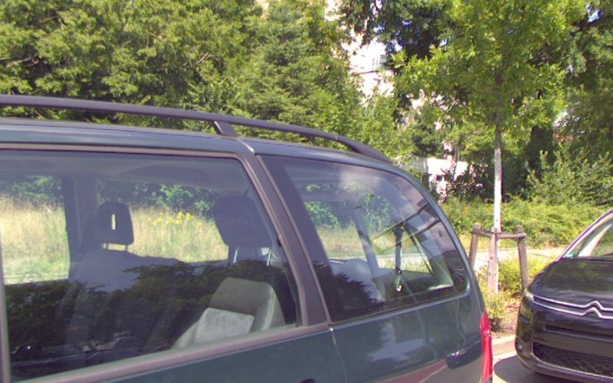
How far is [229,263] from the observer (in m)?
3.64

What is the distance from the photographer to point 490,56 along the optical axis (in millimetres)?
8513

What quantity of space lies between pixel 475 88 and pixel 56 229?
7957 millimetres

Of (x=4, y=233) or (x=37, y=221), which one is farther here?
(x=37, y=221)

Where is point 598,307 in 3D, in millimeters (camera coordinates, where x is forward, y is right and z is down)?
(5386, 2258, 877)

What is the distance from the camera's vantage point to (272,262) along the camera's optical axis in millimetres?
3692

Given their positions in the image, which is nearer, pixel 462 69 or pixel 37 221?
pixel 37 221

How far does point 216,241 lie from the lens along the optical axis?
7.13 feet

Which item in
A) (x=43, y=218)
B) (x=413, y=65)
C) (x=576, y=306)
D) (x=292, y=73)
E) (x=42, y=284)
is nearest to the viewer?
(x=43, y=218)

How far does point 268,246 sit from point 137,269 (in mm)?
768

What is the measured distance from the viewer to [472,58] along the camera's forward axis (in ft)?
28.4

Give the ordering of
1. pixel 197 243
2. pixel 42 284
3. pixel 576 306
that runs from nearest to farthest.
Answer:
pixel 197 243 < pixel 42 284 < pixel 576 306

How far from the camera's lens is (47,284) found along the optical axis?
3022 millimetres

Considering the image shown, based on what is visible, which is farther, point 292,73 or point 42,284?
point 292,73

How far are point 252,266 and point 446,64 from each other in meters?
5.82

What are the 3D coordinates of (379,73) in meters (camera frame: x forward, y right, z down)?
(9.27, 0.96, -1.53)

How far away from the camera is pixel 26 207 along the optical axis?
164 cm

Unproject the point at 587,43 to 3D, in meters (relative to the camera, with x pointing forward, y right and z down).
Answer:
(24.22, 9.71, -4.95)

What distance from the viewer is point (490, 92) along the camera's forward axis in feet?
29.7

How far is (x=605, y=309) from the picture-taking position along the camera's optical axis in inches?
206

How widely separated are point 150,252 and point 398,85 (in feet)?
22.8

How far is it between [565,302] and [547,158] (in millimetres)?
21799

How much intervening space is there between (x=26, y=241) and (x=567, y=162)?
25130 millimetres
